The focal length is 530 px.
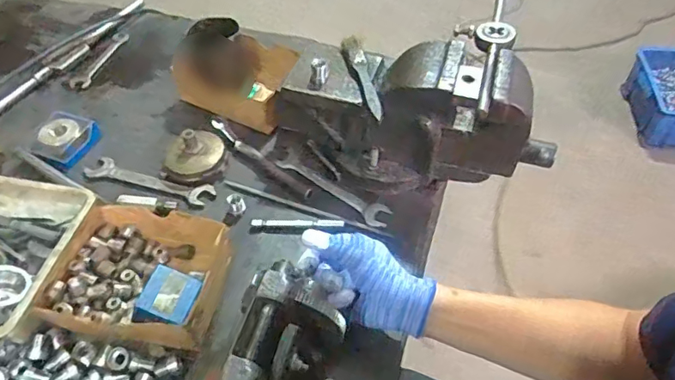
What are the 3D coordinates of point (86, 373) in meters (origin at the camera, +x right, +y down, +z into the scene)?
(-0.235, 0.171, 0.492)

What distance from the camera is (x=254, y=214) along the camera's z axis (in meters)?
0.629

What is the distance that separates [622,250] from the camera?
1.357m

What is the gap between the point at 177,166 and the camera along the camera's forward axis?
0.659m

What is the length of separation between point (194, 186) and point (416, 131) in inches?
11.10

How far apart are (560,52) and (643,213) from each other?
0.708 m

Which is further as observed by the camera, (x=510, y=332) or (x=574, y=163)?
(x=574, y=163)

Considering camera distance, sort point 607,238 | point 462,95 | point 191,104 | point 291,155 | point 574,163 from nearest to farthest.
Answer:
point 462,95, point 291,155, point 191,104, point 607,238, point 574,163

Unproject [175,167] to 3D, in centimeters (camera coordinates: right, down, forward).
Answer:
(-20.3, -2.8, 66.0)

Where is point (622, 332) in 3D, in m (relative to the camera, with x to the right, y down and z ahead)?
(0.242, 0.121, 0.448)

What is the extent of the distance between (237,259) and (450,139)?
0.281 meters

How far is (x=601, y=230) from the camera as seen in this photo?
4.600 feet

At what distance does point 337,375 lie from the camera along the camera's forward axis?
19.54 inches

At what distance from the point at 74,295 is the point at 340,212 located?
0.980 feet

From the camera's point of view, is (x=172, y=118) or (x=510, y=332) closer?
(x=510, y=332)

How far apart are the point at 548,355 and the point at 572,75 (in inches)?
63.14

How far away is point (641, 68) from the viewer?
1593mm

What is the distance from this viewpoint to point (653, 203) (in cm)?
149.1

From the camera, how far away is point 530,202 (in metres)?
1.412

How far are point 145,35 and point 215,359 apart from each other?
615mm

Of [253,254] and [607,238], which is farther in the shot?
[607,238]

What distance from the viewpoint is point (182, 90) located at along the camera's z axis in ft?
2.486

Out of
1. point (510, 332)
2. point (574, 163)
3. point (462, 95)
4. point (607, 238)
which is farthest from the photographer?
point (574, 163)
